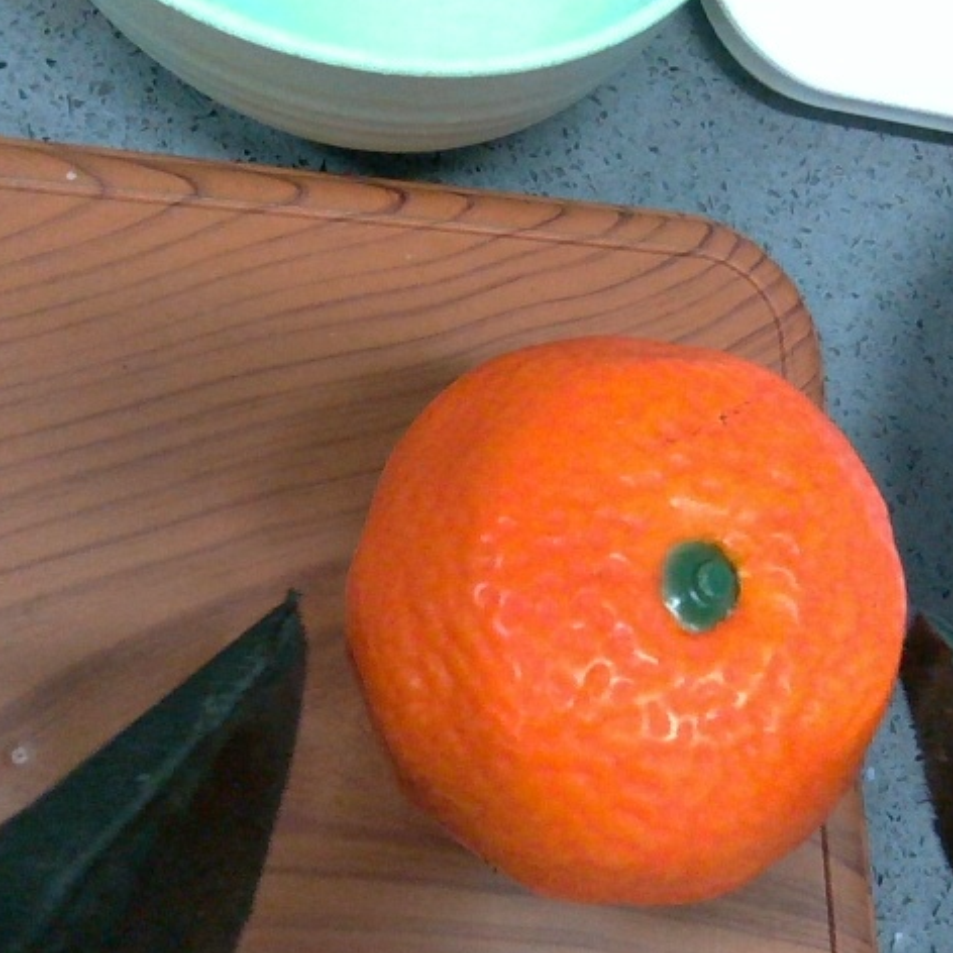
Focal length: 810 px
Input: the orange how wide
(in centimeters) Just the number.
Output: 6.2
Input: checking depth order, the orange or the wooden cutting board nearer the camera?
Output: orange
